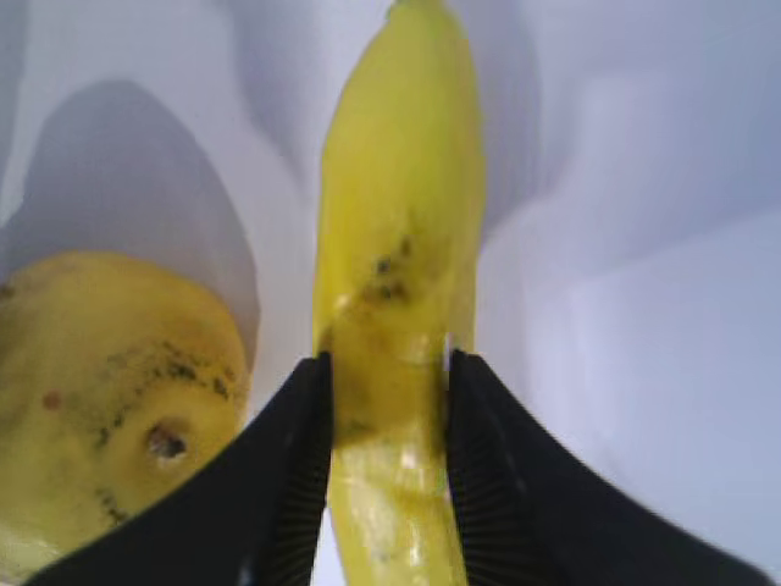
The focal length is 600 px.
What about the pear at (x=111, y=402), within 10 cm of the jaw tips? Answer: Yes
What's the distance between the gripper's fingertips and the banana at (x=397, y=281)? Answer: I'd put it at 0.027 m.
